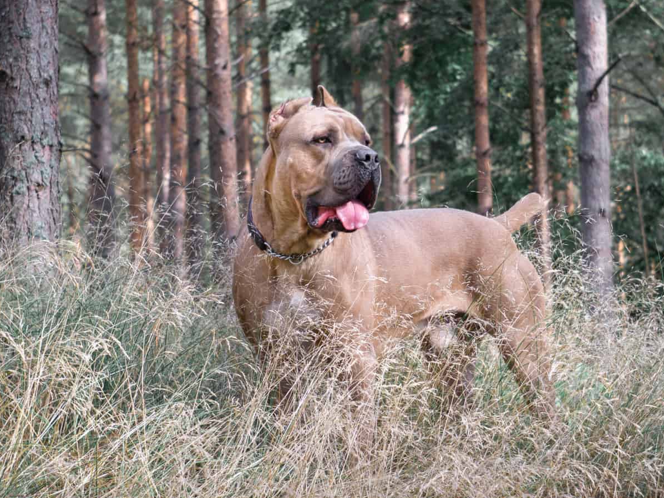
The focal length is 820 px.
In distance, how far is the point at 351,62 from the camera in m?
13.2

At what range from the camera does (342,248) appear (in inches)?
147

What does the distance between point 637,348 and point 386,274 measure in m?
1.27

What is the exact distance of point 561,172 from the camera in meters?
13.0

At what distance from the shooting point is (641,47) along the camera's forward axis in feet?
54.6

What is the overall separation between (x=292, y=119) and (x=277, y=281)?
0.73m

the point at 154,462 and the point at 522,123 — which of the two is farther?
the point at 522,123

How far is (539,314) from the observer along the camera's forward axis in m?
4.20

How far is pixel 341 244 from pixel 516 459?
1225 millimetres

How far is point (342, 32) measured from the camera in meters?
12.6

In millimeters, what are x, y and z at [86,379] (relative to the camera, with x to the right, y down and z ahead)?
(-909, 483, 3075)

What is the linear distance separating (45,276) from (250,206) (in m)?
1.08

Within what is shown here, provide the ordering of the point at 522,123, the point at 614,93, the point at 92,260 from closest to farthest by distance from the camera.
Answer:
the point at 92,260 < the point at 522,123 < the point at 614,93

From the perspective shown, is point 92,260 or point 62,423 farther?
point 92,260

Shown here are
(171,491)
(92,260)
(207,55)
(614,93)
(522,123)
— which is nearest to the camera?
(171,491)

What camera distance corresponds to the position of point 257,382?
11.5ft

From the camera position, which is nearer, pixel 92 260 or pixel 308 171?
pixel 308 171

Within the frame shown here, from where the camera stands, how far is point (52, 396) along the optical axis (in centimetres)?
315

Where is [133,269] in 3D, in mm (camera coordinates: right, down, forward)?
(-971, 99, 4059)

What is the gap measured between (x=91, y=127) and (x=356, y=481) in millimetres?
11241

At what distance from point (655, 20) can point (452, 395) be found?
10369 mm

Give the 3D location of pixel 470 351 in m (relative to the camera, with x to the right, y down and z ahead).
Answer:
(0.72, 0.53, 4.25)

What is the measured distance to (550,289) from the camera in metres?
4.33
